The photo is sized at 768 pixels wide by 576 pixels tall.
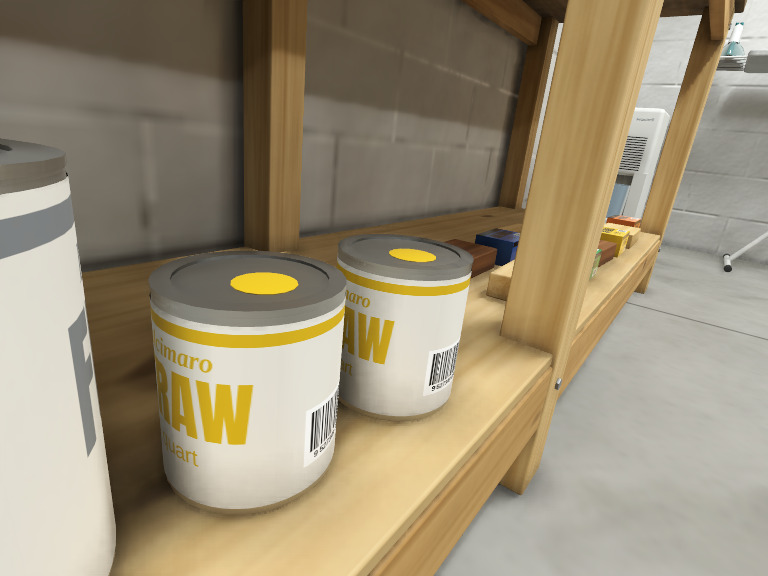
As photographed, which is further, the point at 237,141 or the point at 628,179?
the point at 628,179

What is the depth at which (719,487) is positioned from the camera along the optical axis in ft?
1.97

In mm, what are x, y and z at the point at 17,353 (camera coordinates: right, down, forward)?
(-113, 20, 133)

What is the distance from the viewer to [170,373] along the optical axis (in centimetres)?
22.5

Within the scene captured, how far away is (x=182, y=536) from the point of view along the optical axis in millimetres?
231

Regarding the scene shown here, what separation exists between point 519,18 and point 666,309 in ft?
3.27

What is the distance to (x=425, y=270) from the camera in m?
0.30

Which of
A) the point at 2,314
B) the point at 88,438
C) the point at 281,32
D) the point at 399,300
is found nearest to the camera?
the point at 2,314

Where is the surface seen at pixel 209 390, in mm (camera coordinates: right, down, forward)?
(-88, 51, 218)

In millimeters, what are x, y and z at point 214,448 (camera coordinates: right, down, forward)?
(-90, 85, 230)

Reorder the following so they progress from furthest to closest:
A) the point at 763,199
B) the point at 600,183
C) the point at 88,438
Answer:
the point at 763,199 > the point at 600,183 > the point at 88,438

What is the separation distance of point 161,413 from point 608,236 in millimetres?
1015

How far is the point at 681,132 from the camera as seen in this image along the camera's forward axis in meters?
1.30

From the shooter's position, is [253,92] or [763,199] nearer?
[253,92]

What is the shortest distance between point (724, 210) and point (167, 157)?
2.58 meters

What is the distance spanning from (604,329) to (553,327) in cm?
39.3

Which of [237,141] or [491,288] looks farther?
[237,141]

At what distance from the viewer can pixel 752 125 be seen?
207.9cm

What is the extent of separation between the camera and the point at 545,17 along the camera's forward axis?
1456 mm

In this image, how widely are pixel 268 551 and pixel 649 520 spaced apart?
51.3 centimetres

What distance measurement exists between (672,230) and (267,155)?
2414 millimetres

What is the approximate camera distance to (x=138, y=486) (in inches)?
10.17

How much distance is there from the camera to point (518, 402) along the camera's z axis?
41.3 centimetres
